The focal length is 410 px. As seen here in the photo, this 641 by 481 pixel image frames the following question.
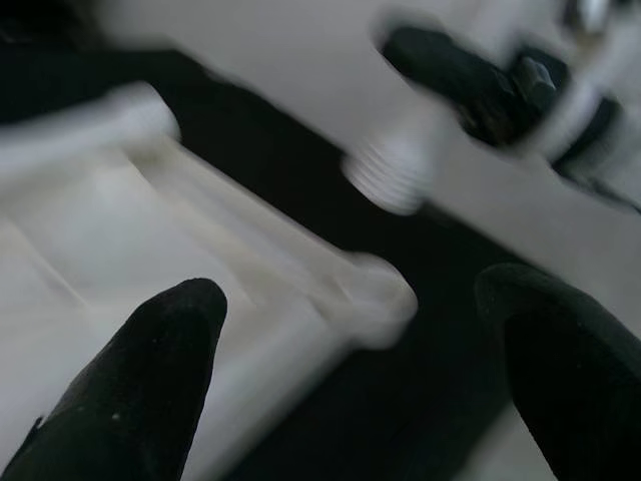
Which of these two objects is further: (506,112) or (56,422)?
(506,112)

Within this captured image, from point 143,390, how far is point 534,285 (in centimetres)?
7.5

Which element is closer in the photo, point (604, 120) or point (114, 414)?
point (114, 414)

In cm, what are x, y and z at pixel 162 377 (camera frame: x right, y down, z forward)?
(-2.7, 2.3, 6.8)

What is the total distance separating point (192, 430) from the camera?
77 mm

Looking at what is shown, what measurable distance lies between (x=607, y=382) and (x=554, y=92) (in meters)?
0.18

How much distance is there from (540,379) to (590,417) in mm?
11

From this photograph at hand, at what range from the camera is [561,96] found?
20.5 cm

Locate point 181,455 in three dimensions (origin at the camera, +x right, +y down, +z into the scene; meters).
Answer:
(-0.025, 0.037, 0.071)

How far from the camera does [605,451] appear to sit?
6.1cm

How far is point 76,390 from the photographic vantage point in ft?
0.20

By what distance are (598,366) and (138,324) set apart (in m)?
0.08

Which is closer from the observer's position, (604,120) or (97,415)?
(97,415)

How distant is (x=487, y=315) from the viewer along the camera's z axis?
3.74 inches

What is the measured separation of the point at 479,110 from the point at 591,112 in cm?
5.7

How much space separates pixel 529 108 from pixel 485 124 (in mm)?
22

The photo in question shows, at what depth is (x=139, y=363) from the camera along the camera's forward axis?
0.07 m

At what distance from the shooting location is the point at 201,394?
0.08 metres

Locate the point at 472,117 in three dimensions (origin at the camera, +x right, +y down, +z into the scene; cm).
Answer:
(7.7, -6.4, 21.7)

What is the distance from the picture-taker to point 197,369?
0.08 m

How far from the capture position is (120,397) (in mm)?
61
